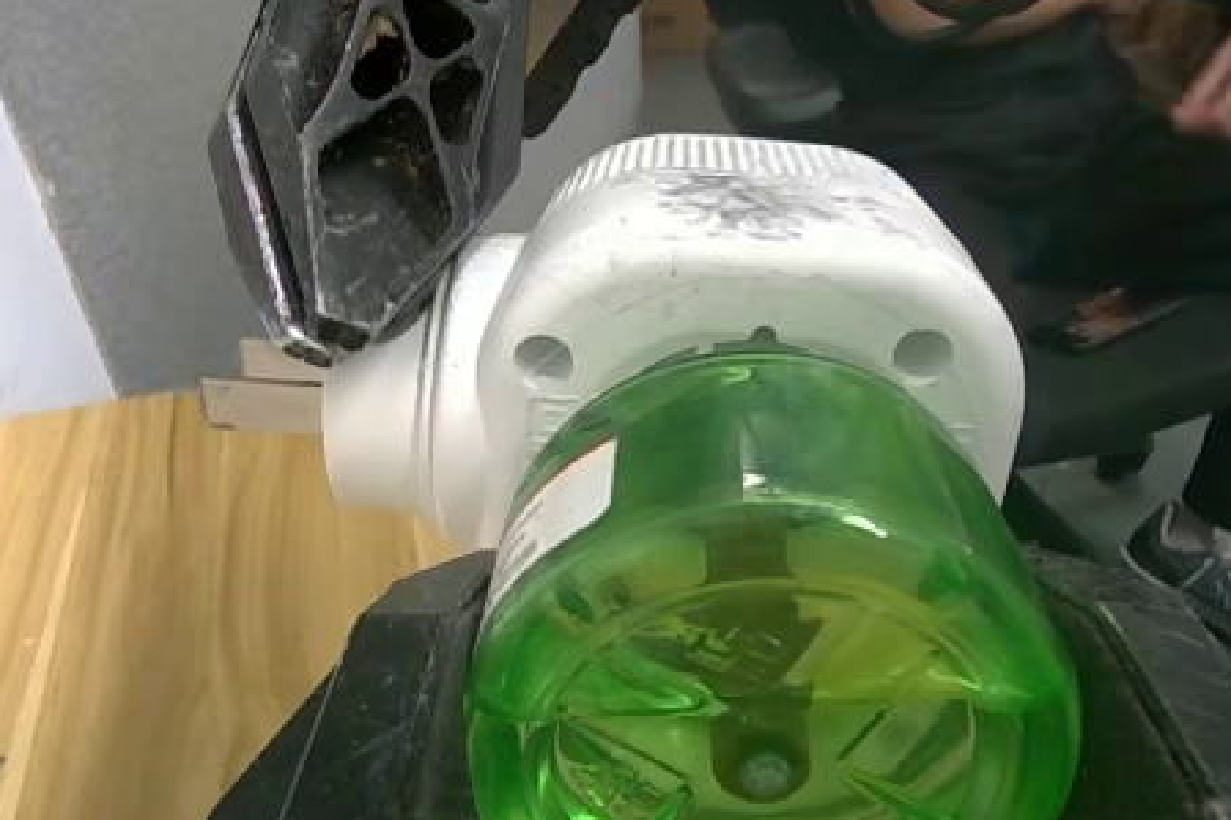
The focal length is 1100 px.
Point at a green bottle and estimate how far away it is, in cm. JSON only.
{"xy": [774, 717], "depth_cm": 7.2}
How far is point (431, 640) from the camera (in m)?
0.076
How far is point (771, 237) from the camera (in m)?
0.090
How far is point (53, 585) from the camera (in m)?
0.433
